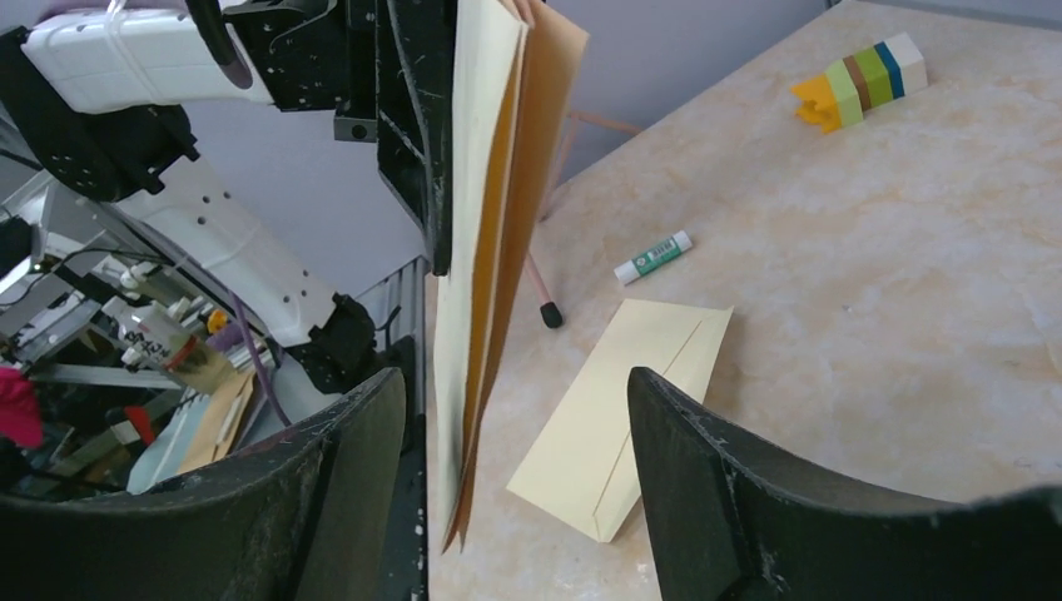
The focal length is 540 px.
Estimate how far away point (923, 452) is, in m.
0.32
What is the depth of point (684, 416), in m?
0.11
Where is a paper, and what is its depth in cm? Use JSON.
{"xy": [576, 475], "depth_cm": 44.0}
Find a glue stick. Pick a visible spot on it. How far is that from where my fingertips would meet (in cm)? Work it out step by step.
Where the fingertips would meet: pixel (516, 379), depth ≈ 14.9 cm
Glue stick: pixel (676, 244), depth ≈ 54.2 cm
Forward = object depth − fingertip depth = 54.2 − 14.9 = 39.3 cm
Right of the fingertips ≈ 14.9 cm
Down from the fingertips ≈ -8.0 cm
Distance = √(forward² + right² + down²) = √(39.3² + 14.9² + (-8.0)²) = 42.8 cm
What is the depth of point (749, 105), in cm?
66.9
